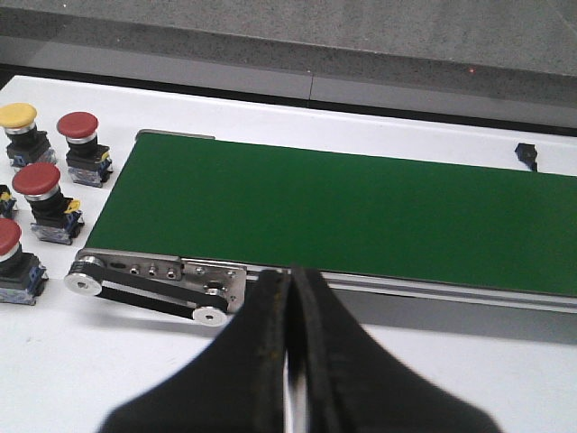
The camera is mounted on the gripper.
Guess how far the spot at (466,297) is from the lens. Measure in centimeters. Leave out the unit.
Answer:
35.5
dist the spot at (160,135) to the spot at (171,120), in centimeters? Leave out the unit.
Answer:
13.8
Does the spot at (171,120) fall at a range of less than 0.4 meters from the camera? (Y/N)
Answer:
N
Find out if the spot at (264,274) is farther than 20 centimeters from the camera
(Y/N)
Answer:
N
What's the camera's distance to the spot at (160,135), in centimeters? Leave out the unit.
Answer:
44.2
